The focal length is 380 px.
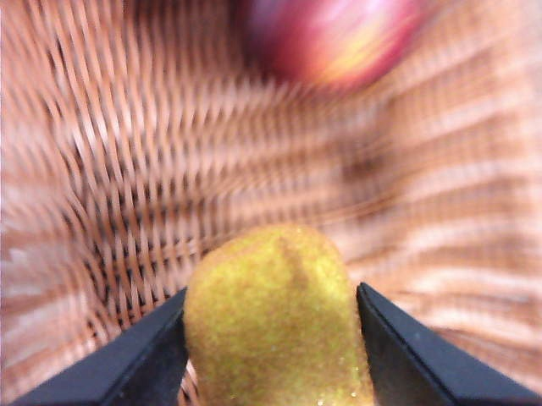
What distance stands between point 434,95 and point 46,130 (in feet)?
0.481

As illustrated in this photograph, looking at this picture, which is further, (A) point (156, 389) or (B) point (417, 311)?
(B) point (417, 311)

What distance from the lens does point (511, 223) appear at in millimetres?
125

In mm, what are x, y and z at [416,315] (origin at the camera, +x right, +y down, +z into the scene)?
(61, 50, 171)

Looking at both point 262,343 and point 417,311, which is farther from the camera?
point 417,311

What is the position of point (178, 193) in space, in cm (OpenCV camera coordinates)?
(-4.2, -0.4, 16.4)

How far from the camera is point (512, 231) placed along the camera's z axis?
13.0 centimetres

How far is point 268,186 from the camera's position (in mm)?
168

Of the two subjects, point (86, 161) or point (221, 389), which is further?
point (86, 161)

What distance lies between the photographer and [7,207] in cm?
13.3

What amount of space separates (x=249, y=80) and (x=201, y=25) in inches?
1.12

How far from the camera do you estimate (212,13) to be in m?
0.157

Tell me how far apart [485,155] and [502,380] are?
8.3 centimetres

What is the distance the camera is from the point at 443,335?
0.161 m

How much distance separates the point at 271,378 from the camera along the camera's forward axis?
9.4 centimetres

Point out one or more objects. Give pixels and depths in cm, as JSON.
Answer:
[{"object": "golden-brown fruit", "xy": [276, 316], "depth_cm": 9.6}, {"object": "red-and-yellow apple", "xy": [334, 38], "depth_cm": 11.4}]

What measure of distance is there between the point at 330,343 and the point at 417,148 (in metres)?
0.090

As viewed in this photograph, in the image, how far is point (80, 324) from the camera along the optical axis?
6.03 inches
